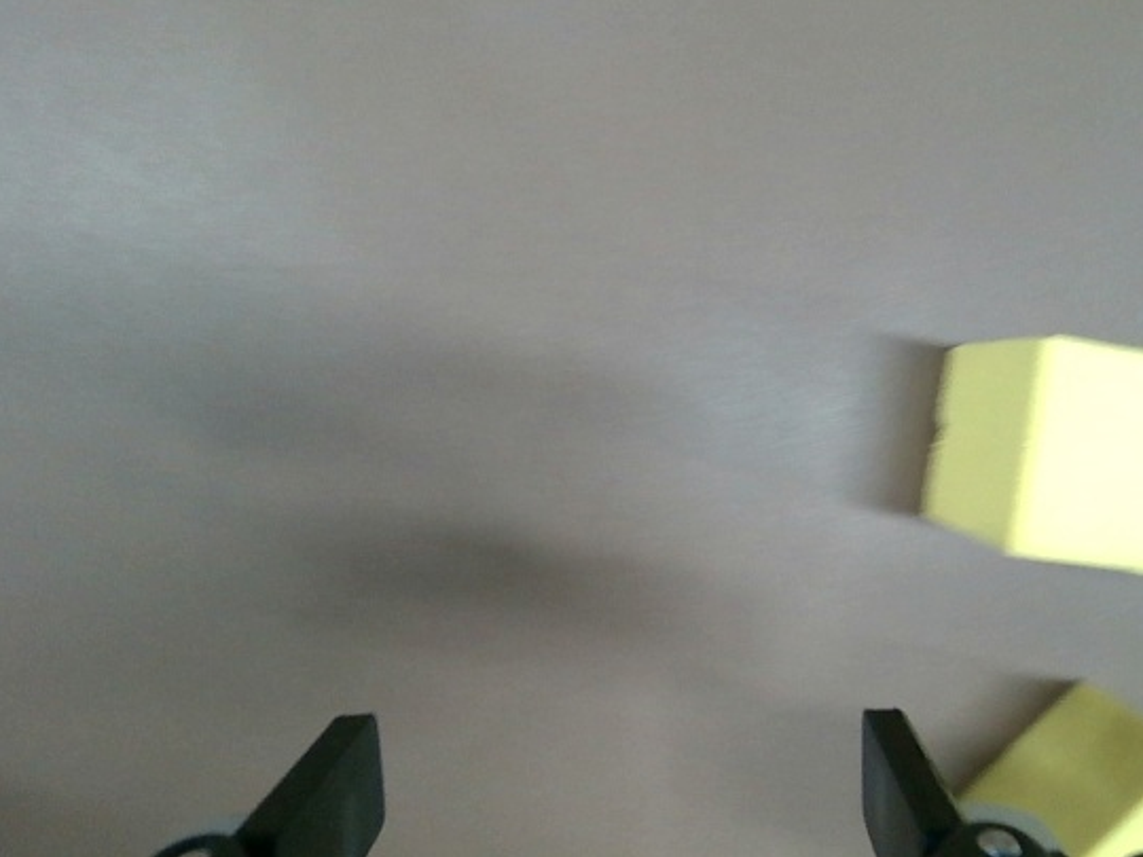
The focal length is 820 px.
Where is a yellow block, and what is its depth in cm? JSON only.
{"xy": [1080, 451], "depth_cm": 22.3}
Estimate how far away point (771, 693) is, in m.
0.278
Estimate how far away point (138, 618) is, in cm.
26.3
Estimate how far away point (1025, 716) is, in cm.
28.6
